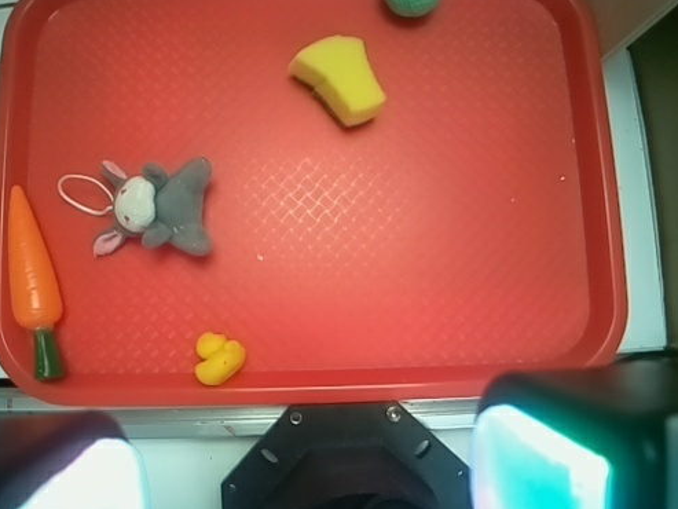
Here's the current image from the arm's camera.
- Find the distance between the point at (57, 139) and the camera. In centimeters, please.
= 28.8
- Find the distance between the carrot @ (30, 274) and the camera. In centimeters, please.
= 25.7
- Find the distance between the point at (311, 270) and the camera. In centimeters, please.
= 29.1
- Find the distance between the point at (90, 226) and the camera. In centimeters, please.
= 28.3
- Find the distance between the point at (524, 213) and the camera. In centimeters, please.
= 30.9
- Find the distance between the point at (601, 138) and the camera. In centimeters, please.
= 30.5
